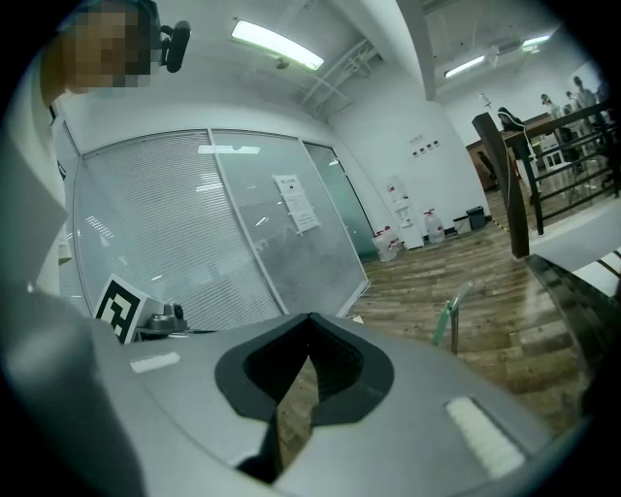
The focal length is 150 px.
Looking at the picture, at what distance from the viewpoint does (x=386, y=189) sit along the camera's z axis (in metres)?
2.429

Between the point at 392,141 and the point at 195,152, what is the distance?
2.847 meters

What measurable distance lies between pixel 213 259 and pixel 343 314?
1.429m

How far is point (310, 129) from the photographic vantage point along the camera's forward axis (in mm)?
2167

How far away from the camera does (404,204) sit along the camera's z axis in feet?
7.144

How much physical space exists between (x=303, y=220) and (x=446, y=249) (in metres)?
2.023

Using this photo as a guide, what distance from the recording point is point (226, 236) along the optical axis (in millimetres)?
1041

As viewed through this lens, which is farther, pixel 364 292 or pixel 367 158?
pixel 367 158

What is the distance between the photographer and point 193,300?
0.783 metres

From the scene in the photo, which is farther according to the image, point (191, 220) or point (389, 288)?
point (389, 288)

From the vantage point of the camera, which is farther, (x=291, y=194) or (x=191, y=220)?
(x=291, y=194)

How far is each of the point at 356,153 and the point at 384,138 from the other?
0.612 metres

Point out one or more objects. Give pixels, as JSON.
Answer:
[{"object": "green handle", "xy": [441, 325]}]

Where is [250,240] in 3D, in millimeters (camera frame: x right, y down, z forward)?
(-476, -25, 1127)

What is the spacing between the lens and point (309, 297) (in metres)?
1.380

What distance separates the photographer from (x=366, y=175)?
2580 mm

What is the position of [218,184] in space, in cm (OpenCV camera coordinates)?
(-77.1, -49.4, 107.3)

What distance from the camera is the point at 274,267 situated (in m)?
1.232
